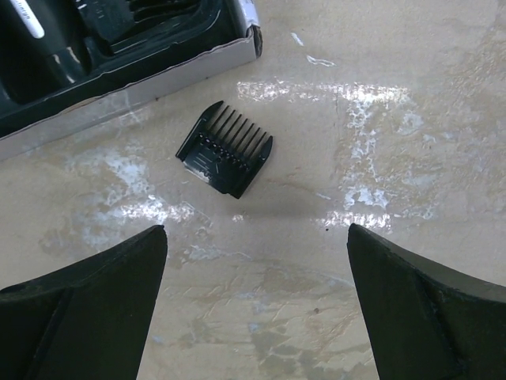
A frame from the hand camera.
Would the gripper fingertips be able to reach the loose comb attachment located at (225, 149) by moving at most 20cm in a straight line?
yes
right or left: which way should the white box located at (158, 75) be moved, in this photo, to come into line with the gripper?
right
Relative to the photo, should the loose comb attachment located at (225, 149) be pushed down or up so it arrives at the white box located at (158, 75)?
up
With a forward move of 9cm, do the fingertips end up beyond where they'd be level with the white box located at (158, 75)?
yes
